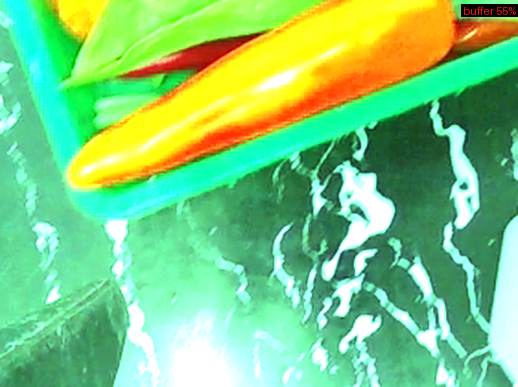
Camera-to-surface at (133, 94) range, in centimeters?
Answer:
34.5 centimetres
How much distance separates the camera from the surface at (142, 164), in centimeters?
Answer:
30.2 centimetres
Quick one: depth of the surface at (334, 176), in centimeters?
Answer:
37.2 centimetres
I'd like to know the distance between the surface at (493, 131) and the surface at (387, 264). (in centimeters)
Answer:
9.0 centimetres
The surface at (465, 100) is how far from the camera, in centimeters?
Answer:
37.3 centimetres
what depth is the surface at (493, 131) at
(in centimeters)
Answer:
37.0 centimetres
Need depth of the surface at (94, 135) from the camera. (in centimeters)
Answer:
32.8 centimetres
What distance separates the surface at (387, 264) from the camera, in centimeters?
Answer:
36.6 centimetres
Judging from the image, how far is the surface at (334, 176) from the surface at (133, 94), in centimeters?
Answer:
10.7 centimetres
